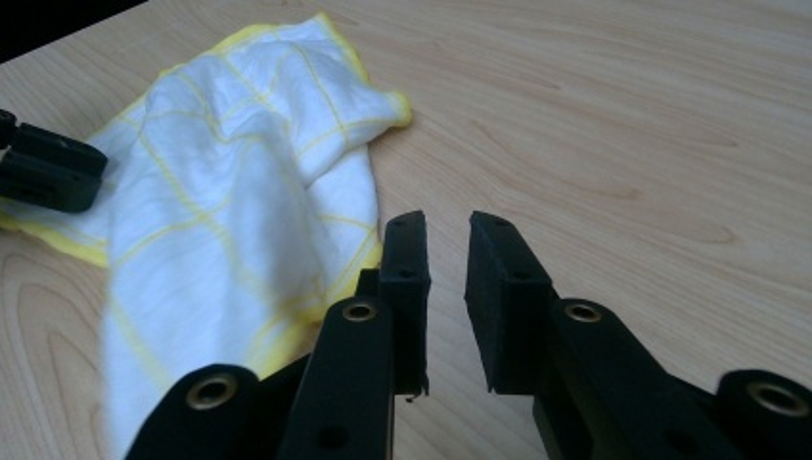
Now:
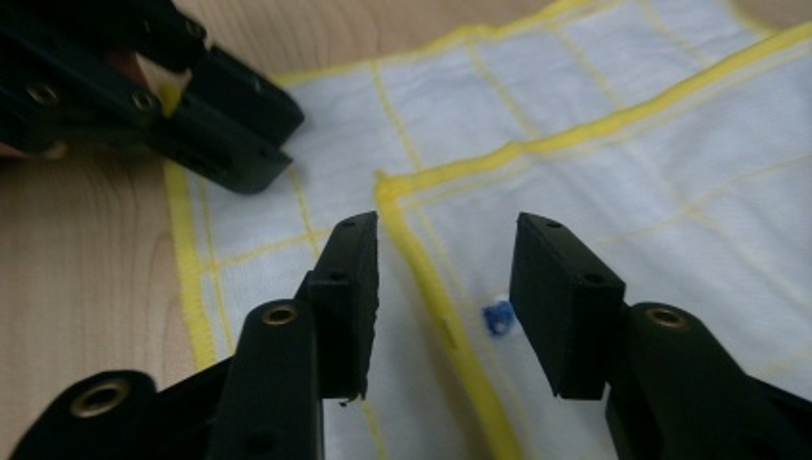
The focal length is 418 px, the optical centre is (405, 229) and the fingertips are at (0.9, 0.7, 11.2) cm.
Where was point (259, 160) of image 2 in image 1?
[75, 183]
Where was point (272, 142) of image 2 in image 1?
[83, 172]
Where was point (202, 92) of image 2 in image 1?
[19, 149]
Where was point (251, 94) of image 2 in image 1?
[60, 149]
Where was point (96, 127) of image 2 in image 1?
out of view
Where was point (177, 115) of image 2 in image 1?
[4, 164]
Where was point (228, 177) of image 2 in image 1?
[55, 199]
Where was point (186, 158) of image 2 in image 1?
[18, 191]
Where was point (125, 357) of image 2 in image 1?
out of view
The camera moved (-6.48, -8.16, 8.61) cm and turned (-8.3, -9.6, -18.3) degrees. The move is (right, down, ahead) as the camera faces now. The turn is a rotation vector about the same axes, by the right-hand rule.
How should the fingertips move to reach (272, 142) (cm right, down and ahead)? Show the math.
Same point in image 1: (83, 172)
Lens distortion: small
With the camera's turn undone = (83, 172) rotated by (8.3, 9.6, 18.3) degrees = (210, 35)
Shift in y = 35 - 142 = -107 px
Pixels from centre = 35 - 229 = -194 px
Depth = (focal length × move down - pixels from centre × move ahead) / shift = (418 × (-8.16) - (-194) × 8.61) / (-107) = (-3410.88 - (-1670.34)) / (-107) = -1740.54 / (-107) = 16.3 cm
Right of the camera = (x - centre x) × depth / focal length = (272 - 405) × 16.3 / 418 = -5.2 cm
Down from the camera = (y - centre y) × depth / focal length = (142 - 229) × 16.3 / 418 = -3.4 cm
Offset = (right, down, depth) - fingertips = (-5.2, -3.4, 16.3) - (0.9, 0.7, 11.2) = (-6.1, -4.1, 5.1) cm
Is that point where the fingertips would close? no
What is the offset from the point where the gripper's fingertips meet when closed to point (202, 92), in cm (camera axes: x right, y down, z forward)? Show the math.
Same point in image 1: (19, 149)
Lens distortion: small
With the camera's turn undone = (19, 149) rotated by (8.3, 9.6, 18.3) degrees = (163, -2)
Shift in y = -2 - 92 = -94 px
Pixels from centre = -2 - 229 = -231 px
Depth = (focal length × move down - pixels from centre × move ahead) / shift = (418 × (-8.16) - (-231) × 8.61) / (-94) = (-3410.88 - (-1988.91)) / (-94) = -1421.97 / (-94) = 15.1 cm
Right of the camera = (x - centre x) × depth / focal length = (202 - 405) × 15.1 / 418 = -7.3 cm
Down from the camera = (y - centre y) × depth / focal length = (92 - 229) × 15.1 / 418 = -4.9 cm
Offset = (right, down, depth) - fingertips = (-7.3, -4.9, 15.1) - (0.9, 0.7, 11.2) = (-8.2, -5.6, 3.9) cm
Is that point where the fingertips would close? no
